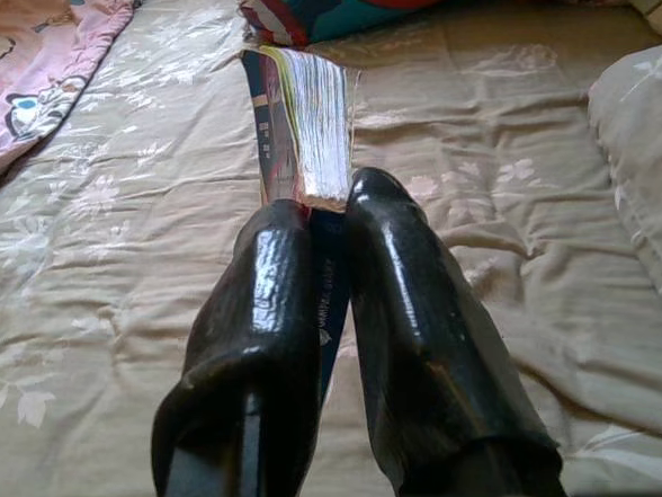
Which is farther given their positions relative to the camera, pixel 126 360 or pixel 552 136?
pixel 552 136

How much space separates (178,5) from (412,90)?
2.228ft

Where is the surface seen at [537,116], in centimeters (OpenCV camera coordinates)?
(26.7, -17.0, 58.2)

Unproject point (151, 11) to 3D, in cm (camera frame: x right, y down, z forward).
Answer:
(-41.6, -54.6, 101.1)

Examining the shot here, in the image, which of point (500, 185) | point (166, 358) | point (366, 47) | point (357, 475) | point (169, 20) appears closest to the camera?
point (357, 475)

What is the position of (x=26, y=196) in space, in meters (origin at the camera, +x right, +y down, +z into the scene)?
(-0.437, -0.074, 0.624)

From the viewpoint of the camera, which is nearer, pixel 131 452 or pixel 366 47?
pixel 131 452

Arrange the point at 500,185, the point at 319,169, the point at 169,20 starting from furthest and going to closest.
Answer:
the point at 169,20 > the point at 500,185 > the point at 319,169

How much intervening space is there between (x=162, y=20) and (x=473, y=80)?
70.8cm

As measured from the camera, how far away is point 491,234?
0.473m

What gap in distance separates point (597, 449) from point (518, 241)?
0.677ft

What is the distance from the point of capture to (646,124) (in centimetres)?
44.6

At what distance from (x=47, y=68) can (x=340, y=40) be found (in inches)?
22.60

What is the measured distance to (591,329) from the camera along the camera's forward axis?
387 millimetres

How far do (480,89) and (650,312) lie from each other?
384 mm

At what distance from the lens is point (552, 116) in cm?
57.8

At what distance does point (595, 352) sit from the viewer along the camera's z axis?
372mm

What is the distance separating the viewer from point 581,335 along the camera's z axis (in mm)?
385

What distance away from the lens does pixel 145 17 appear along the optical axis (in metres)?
0.991

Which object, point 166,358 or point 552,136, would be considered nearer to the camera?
point 166,358

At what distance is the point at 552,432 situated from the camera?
33.9cm

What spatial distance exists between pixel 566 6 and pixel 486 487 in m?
0.888

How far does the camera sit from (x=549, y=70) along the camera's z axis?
0.643 m
